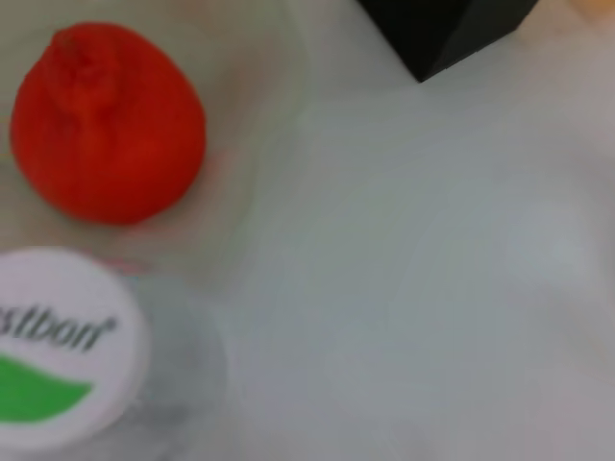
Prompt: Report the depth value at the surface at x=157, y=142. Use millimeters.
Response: 238 mm

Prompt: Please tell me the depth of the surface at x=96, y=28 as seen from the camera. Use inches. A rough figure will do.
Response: 9 in

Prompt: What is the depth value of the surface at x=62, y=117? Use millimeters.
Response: 224 mm

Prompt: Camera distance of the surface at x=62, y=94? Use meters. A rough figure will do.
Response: 0.22 m

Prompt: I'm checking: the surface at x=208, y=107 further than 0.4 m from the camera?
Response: no

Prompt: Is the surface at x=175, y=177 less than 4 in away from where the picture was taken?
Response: no

